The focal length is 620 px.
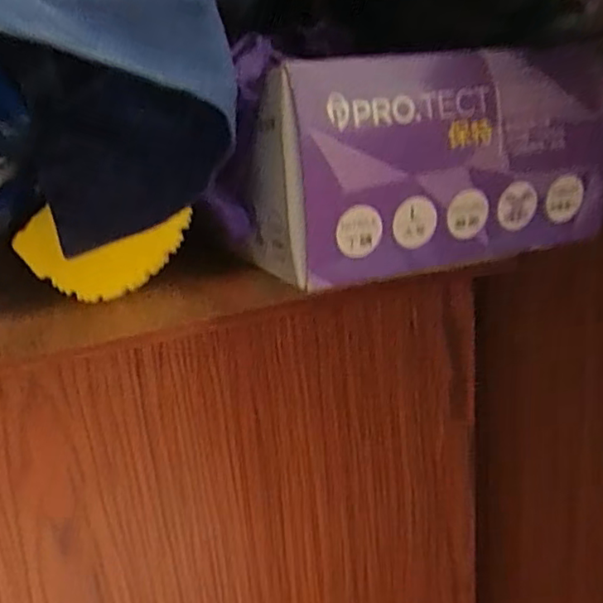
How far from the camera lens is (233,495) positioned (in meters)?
0.287

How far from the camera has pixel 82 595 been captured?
261mm

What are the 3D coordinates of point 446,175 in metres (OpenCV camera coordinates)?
(0.047, -0.041, 0.206)

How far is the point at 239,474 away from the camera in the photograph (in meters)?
0.286

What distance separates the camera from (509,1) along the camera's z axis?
0.702 ft

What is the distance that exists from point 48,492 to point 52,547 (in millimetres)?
27

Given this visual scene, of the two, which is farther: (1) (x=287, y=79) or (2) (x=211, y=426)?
(2) (x=211, y=426)

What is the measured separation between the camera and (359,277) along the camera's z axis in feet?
0.680

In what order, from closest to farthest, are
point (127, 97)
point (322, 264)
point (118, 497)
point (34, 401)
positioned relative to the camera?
1. point (127, 97)
2. point (322, 264)
3. point (34, 401)
4. point (118, 497)

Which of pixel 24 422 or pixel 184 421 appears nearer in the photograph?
pixel 24 422

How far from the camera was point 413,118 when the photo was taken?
0.650 feet

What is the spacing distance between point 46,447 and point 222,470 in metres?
0.080

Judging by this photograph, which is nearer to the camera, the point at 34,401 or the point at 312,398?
the point at 34,401

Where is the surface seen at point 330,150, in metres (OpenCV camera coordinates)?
(0.009, -0.046, 0.189)

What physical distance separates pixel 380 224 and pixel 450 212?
0.026m

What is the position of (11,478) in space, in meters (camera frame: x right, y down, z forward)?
(-0.115, 0.070, 0.235)

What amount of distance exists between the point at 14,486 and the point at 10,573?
0.133 ft

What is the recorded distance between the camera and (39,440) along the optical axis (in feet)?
0.767

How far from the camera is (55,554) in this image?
25.2 centimetres

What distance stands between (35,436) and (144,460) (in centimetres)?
4.8

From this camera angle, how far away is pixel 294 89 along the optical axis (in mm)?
187

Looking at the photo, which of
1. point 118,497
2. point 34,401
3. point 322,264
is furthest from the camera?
point 118,497

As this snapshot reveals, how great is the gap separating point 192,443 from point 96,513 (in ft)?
0.164
